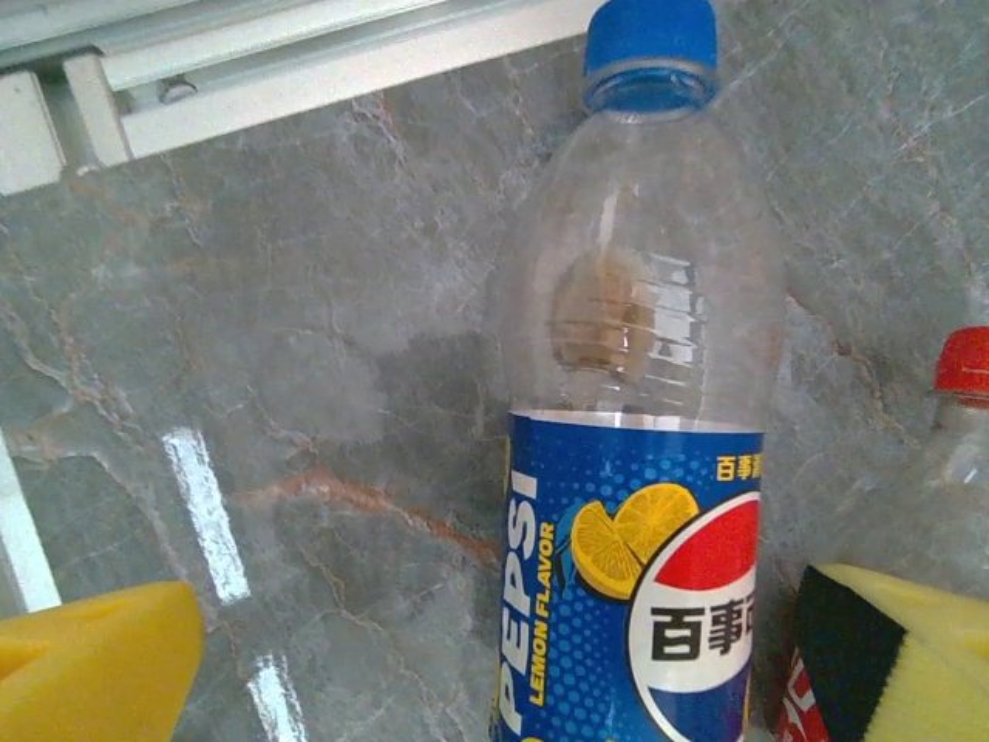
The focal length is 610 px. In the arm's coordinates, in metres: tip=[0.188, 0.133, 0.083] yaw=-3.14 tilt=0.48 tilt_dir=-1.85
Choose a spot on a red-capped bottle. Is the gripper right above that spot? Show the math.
Red-capped bottle: pixel (958, 464)
Going straight down, the gripper lands at: (458, 498)
Gap right in the image: about 0.130 m
Gap up in the image: about 0.009 m
Image right, in the arm's axes = (cos(yaw), sin(yaw)) = (cos(-3.14), sin(-3.14)) = (-1.000, -0.002)
Image up, in the arm's axes = (-sin(yaw), cos(yaw)) = (0.002, -1.000)
Move = gap right * image right + gap up * image up = 0.130 * (-1.000, -0.002) + 0.009 * (0.002, -1.000) = (-0.130, -0.009) m
Goal = tip + move = (0.188, 0.133) + (-0.130, -0.009) = (0.058, 0.124) m
Distance to move = sqrt((-0.130)^2 + (-0.009)^2) = 0.130 m
Lined up (within 0.02 m)? 0.130 >= 0.02, so no
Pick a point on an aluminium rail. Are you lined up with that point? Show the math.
Aluminium rail: pixel (232, 78)
Going straight down, the gripper lands at: (458, 498)
Gap right in the image: about -0.064 m
Gap up in the image: about 0.122 m
Image right, in the arm's axes = (cos(yaw), sin(yaw)) = (cos(-3.14), sin(-3.14)) = (-1.000, -0.002)
Image up, in the arm's axes = (-sin(yaw), cos(yaw)) = (0.002, -1.000)
Move = gap right * image right + gap up * image up = -0.064 * (-1.000, -0.002) + 0.122 * (0.002, -1.000) = (0.064, -0.122) m
Goal = tip + move = (0.188, 0.133) + (0.064, -0.122) = (0.252, 0.011) m
Distance to move = sqrt(0.064^2 + (-0.122)^2) = 0.138 m
Lined up (within 0.02 m)? 0.138 >= 0.02, so no
